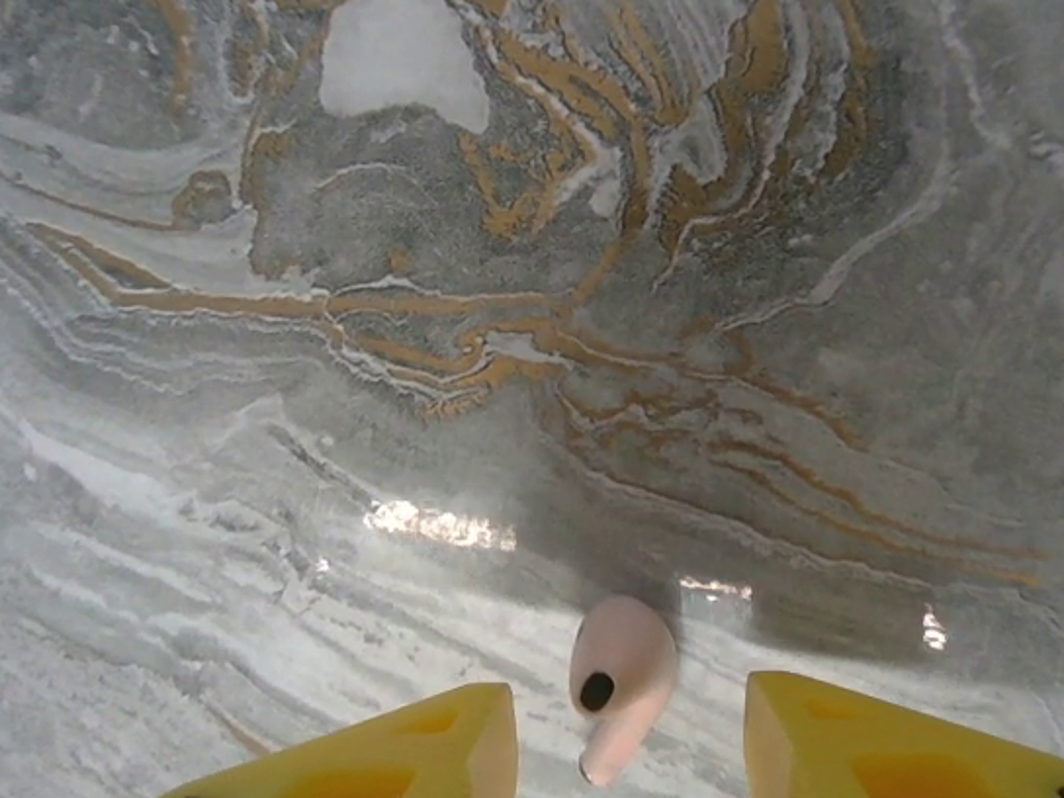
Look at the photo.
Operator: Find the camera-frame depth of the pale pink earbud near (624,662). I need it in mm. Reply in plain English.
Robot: In camera coordinates, the pale pink earbud near (624,662) has a depth of 97 mm.
